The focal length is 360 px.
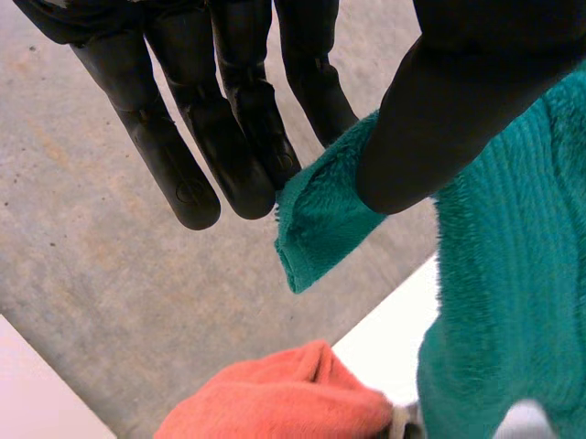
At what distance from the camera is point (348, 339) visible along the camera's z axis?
0.698m

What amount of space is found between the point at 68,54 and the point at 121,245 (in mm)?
334

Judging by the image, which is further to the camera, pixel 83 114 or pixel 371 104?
pixel 371 104

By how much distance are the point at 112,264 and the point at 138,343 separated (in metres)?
0.146

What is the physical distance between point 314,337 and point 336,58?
1.836 ft

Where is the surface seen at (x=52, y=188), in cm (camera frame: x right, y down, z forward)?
(-40.0, -5.6, 59.1)

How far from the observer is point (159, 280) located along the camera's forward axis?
0.635 meters

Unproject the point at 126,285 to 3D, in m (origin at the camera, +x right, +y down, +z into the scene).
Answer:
(-0.290, 0.110, 0.621)

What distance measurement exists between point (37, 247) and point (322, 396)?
0.535 m

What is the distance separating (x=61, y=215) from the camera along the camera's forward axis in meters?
0.595

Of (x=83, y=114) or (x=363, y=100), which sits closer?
(x=83, y=114)

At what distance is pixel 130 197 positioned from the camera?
62.2 centimetres

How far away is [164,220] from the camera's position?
2.089ft

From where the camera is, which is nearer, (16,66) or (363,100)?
(16,66)

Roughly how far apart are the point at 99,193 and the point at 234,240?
0.803ft

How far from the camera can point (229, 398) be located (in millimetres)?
327

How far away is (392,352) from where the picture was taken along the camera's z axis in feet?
1.888

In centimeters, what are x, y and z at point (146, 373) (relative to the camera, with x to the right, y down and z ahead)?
(-25.9, 26.7, 63.0)

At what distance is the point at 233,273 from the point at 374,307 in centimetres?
30.0

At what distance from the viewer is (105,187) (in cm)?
61.3

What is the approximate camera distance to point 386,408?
0.315 m
